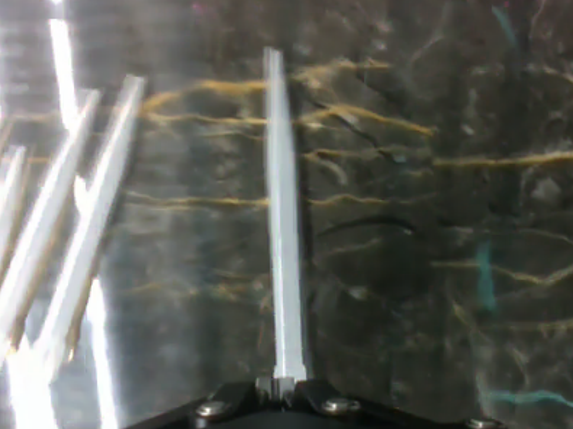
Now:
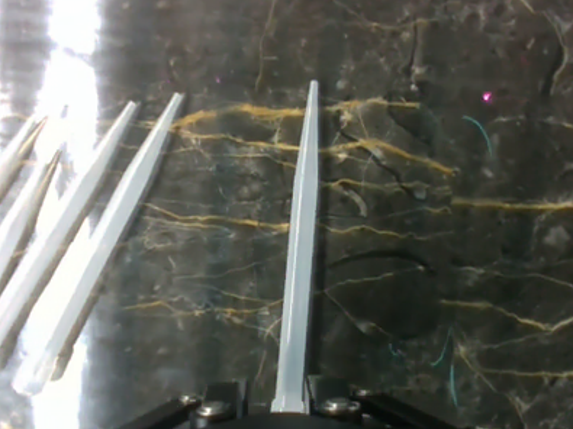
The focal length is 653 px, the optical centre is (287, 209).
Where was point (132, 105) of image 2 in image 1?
[95, 92]
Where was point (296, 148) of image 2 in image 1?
[266, 122]
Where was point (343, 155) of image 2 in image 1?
[315, 125]
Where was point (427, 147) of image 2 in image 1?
[402, 108]
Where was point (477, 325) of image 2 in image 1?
[471, 283]
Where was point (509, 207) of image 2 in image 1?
[494, 164]
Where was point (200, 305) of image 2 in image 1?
[194, 284]
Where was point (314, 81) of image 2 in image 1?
[275, 50]
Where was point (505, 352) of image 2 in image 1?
[500, 308]
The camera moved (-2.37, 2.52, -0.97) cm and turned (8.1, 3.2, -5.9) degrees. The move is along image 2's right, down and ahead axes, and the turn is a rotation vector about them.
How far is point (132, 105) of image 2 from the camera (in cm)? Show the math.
Match in image 1: (95, 92)
Lens distortion: small
Corrected for the turn = (95, 92) rotated by (-8.1, -3.2, 5.9) degrees = (67, 163)
Disparity in x = 67 - 132 = -65 px
Pixels from centre = 67 - 287 = -220 px
Depth = (focal length * move right - pixels from centre * move ahead) / disparity = (653 * (-2.37) - (-220) * (-0.97)) / (-65) = (-1547.61 - 213.4) / (-65) = -1761.01 / (-65) = 27.1 cm
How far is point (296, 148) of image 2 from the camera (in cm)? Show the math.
Match in image 1: (266, 122)
Lens distortion: small
Corrected for the turn = (266, 122) rotated by (-8.1, -3.2, 5.9) degrees = (234, 211)
Disparity in y = 211 - 148 = 63 px
Pixels from centre = 211 - 209 = 2 px
Depth = (focal length * move down - pixels from centre * move ahead) / disparity = (653 * 2.52 - 2 * (-0.97)) / 63 = (1645.56 - (-1.94)) / 63 = 1647.5 / 63 = 26.2 cm
